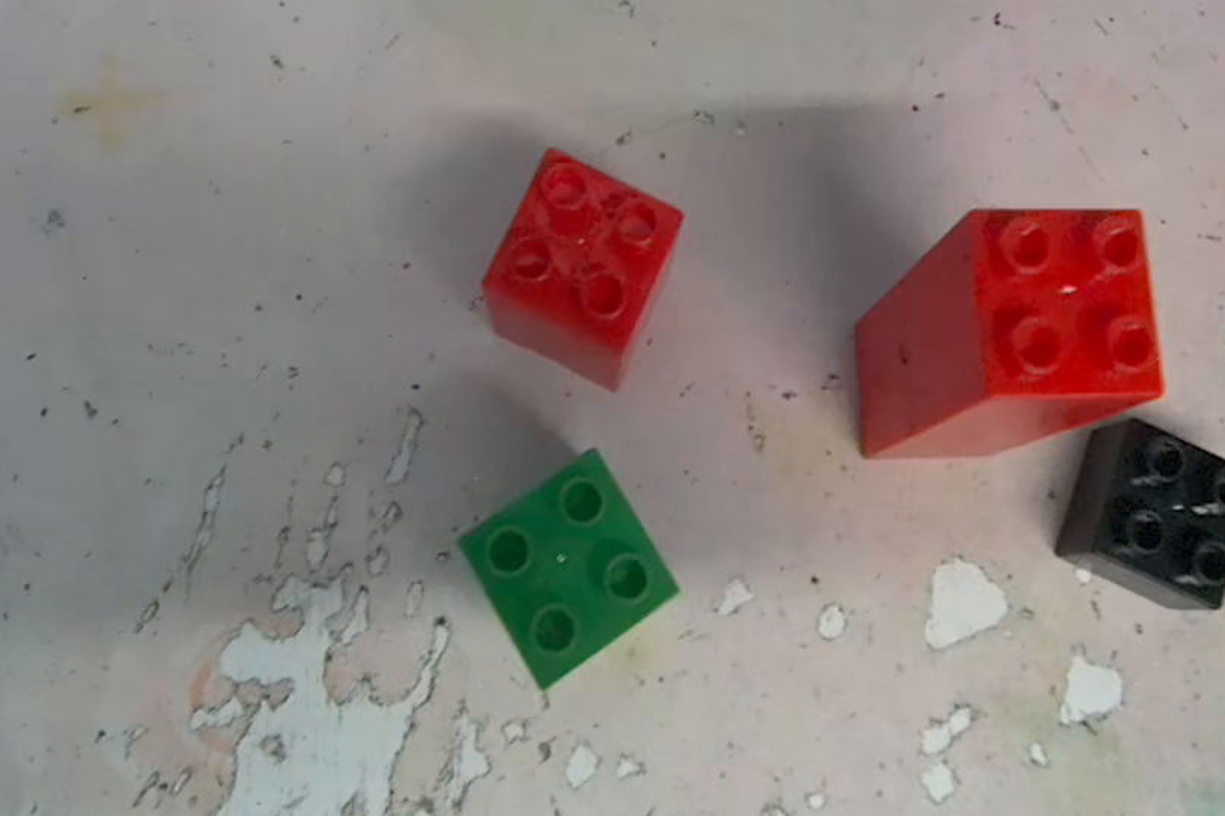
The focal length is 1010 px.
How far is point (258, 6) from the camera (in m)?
0.25
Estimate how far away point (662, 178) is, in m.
0.25
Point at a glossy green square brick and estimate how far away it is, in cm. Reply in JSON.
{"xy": [569, 568], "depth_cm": 19.3}
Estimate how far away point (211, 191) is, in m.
0.24
